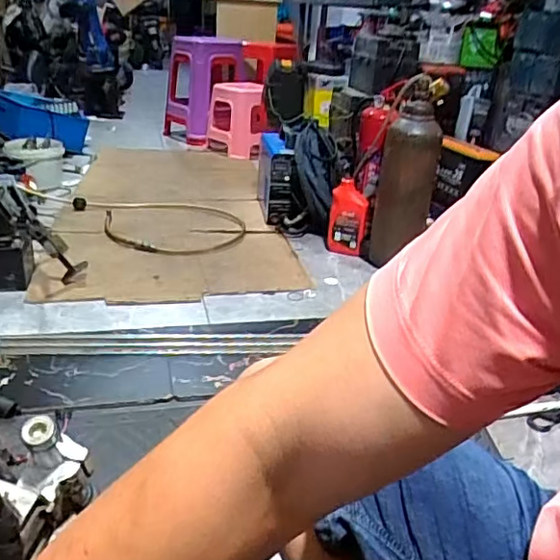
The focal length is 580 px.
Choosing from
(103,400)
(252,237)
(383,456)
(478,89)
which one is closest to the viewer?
(383,456)

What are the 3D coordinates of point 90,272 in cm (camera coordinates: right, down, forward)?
(-48.9, -1.9, 151.0)

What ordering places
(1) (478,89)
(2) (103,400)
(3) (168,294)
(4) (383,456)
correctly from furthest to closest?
(1) (478,89) > (3) (168,294) > (2) (103,400) > (4) (383,456)

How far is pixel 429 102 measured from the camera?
1600mm

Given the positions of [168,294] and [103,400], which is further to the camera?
[168,294]

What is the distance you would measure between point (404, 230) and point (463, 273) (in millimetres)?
1434

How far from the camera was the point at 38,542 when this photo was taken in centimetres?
39.8

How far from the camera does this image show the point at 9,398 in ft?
3.38

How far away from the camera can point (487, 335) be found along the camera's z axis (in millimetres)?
255

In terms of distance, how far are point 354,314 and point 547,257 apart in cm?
9.7

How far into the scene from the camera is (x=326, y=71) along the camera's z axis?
264.6 cm

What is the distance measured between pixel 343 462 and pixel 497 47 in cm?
256.4

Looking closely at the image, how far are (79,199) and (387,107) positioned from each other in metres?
1.10

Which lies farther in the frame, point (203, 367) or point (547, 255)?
point (203, 367)

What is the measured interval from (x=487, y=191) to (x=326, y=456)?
0.486 ft

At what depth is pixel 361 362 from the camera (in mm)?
280

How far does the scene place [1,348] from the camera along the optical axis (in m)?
1.16

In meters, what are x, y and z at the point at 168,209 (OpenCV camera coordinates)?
(-0.387, -0.247, 2.035)

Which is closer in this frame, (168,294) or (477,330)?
(477,330)

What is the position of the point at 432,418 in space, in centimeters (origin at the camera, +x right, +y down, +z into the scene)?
(7.0, 6.3, 26.8)

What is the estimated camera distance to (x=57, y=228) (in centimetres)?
179.0

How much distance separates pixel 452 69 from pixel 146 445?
198.3cm

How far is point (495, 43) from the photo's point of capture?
2.42 metres
